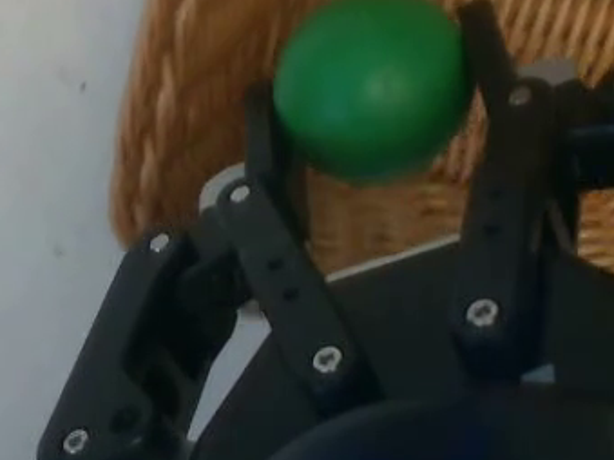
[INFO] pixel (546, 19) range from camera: 321 millimetres
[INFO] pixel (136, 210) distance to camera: 304 millimetres
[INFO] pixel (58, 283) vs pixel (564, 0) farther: pixel (58, 283)
